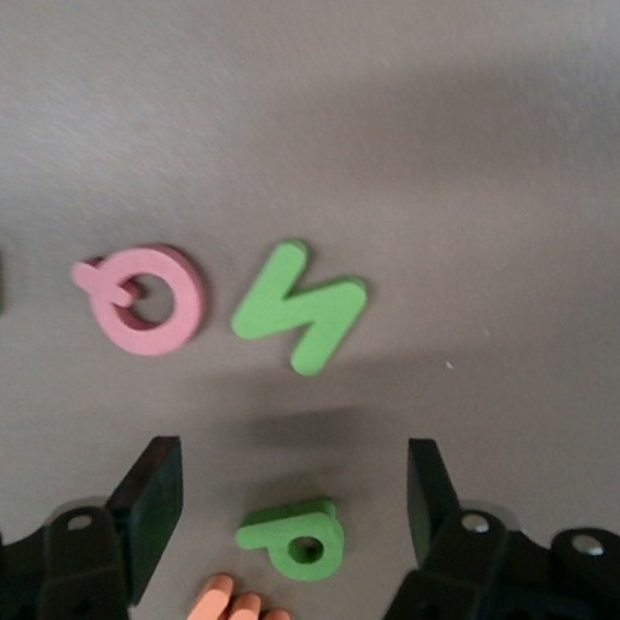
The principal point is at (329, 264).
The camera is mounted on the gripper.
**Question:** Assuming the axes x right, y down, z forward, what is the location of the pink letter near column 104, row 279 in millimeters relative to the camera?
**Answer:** [-65, 5, 170]

